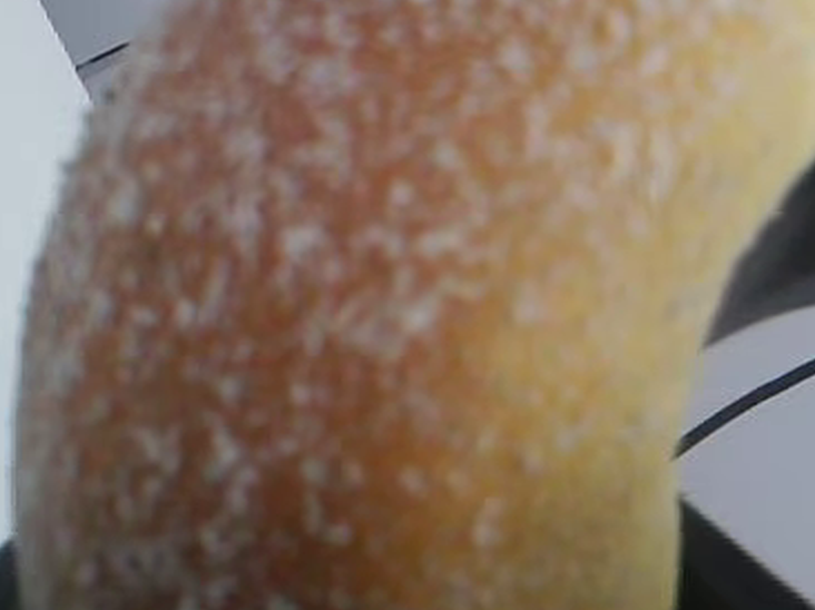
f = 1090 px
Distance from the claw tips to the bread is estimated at 2.6 inches.
